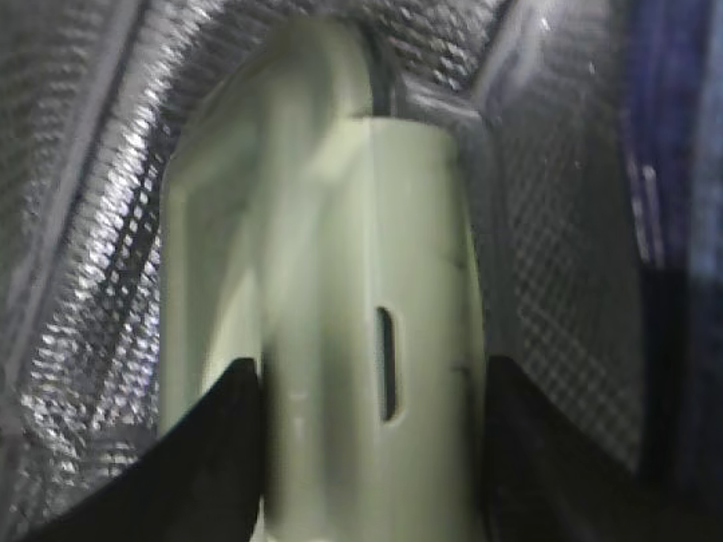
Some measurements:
Tell me how far into the scene the pale green lunch box at (347, 315) sits, measured from the camera.
9.5 cm
ok so the surface at (719, 531) and the surface at (372, 481), which one is further away from the camera in this shot
The surface at (372, 481)
Estimate depth: the surface at (322, 272).
9.7 cm
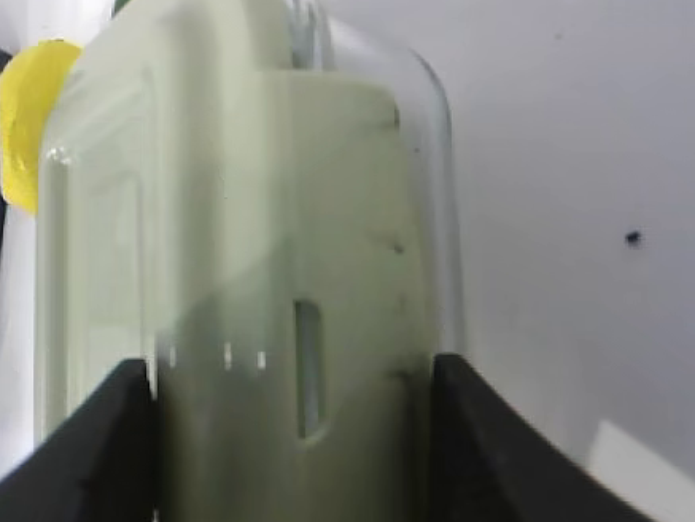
Tell me how far into the scene the lemon at (21, 115) sits, measured from the camera.
27.4 cm
ok so the surface at (495, 290) and the surface at (530, 438), which one is further away from the camera in this shot
The surface at (495, 290)
Estimate depth: the box at (261, 180).
9.6 cm
